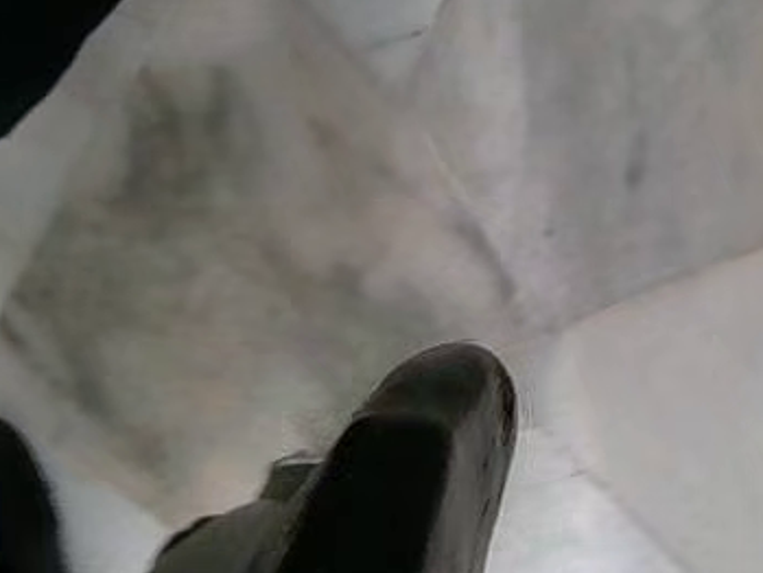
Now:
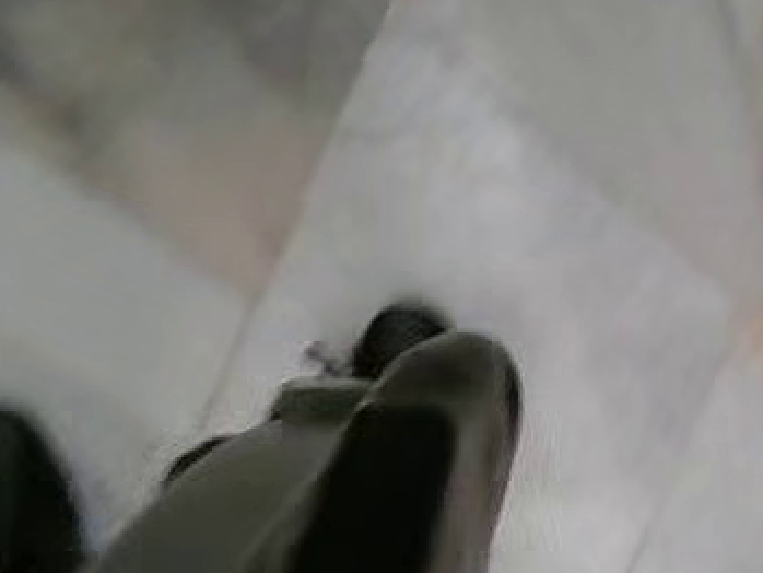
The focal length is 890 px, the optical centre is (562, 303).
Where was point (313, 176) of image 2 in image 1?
hidden
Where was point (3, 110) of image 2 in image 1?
[86, 440]
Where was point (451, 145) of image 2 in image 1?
[525, 507]
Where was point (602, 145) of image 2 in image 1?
[675, 516]
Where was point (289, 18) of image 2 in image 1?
[375, 368]
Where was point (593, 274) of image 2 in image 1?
out of view
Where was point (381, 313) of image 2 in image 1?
out of view
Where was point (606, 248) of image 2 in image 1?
out of view
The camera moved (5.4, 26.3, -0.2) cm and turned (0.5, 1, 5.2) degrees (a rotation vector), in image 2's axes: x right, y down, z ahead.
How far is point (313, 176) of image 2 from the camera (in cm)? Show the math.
Same point in image 1: hidden, so can't triangulate
Depth: about 61.8 cm
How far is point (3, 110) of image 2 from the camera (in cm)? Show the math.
Same point in image 1: (86, 440)
Lens distortion: small
With the camera's turn undone = (86, 440) rotated by (-0.5, -1, -5.2) degrees = (80, 493)
Parallax in y = 493 - 110 = 383 px
Pixels from centre = 493 - 303 = 190 px
Depth = (focal length * move down - pixels from centre * move ahead) / parallax = (890 * 26.3 - 190 * (-0.2)) / 383 = (23407 - (-38)) / 383 = 23445 / 383 = 61.2 cm
